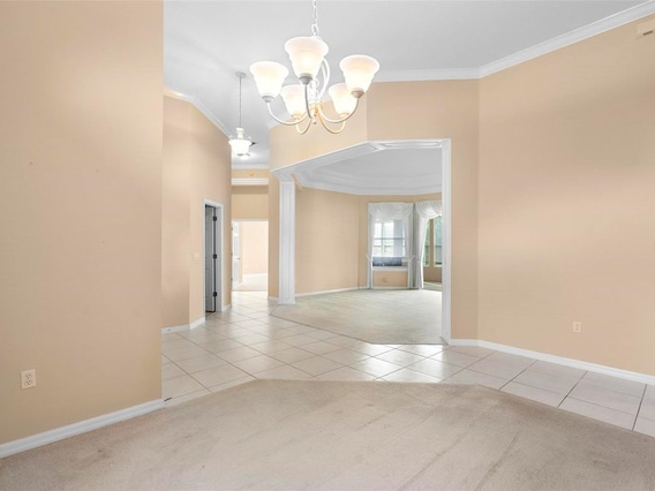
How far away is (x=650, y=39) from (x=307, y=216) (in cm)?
646

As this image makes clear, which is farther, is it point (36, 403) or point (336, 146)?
point (336, 146)

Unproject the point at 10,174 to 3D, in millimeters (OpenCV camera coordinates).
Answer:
(-1912, -428, 1981)

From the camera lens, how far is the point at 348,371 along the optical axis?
3.33 meters

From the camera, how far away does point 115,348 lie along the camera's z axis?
2.37 metres

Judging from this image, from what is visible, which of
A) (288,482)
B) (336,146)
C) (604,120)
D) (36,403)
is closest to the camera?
(288,482)

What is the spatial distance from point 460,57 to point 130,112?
3563 mm

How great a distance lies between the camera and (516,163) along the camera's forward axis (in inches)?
150

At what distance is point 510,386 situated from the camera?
117 inches

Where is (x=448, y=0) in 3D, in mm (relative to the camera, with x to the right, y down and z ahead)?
(1085, -2205, 2965)

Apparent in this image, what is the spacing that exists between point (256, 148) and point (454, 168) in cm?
483

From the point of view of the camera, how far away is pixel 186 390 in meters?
2.89

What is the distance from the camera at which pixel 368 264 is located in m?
9.71

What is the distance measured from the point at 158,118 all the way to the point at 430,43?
115 inches

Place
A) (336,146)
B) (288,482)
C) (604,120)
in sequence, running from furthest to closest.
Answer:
(336,146) → (604,120) → (288,482)

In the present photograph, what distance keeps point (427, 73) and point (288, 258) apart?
4312 mm

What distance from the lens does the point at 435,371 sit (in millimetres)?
3322

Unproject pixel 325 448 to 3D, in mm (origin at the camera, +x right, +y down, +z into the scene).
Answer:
(-11, 1271, 2054)

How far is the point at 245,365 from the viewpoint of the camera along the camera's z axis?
347 cm

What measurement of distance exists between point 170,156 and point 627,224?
18.1ft

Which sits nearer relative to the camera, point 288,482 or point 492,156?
point 288,482

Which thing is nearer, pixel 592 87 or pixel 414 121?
pixel 592 87

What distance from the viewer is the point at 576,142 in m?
3.41
